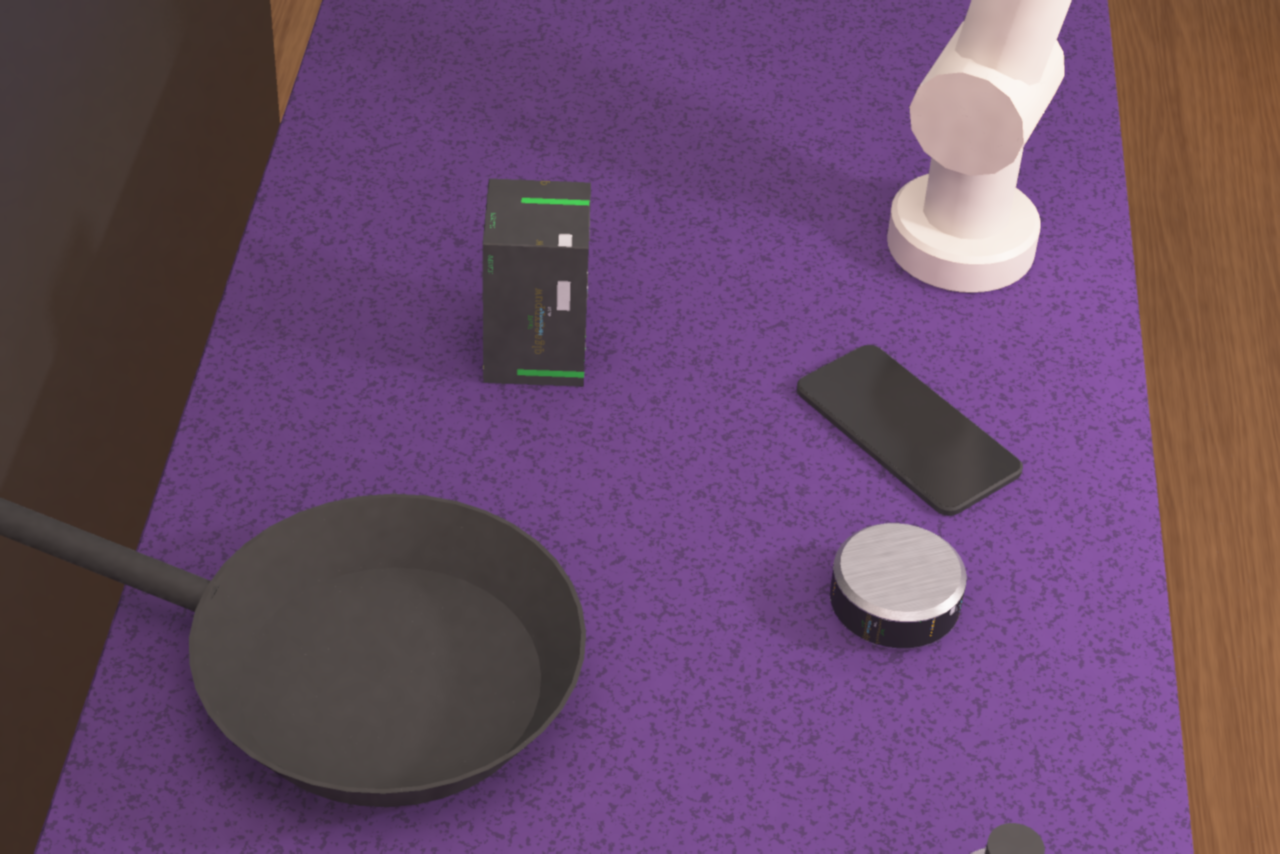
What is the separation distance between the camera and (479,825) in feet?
4.502

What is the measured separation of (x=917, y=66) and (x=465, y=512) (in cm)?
67.2

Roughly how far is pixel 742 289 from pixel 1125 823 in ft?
1.727

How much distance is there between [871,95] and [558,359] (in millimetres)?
442

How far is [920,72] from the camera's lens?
1946 mm

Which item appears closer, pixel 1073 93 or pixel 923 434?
pixel 923 434

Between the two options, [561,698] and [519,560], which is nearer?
[561,698]

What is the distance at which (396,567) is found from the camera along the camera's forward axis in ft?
4.961

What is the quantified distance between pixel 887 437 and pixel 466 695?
1.198 feet

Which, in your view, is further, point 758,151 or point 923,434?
point 758,151

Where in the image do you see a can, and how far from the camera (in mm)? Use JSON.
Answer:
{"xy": [897, 586], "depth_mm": 1476}

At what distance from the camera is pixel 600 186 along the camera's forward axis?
181.6 cm

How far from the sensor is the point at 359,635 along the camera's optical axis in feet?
4.820

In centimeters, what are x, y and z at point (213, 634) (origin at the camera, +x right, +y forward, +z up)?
(-26.1, 142.9, -12.7)

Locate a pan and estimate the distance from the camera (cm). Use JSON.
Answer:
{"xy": [366, 640], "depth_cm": 146.6}

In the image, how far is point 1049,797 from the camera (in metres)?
1.405

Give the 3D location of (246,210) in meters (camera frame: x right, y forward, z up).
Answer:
(-0.397, 2.351, 0.218)

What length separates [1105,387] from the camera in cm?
167.2

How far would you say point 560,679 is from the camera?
1420 millimetres
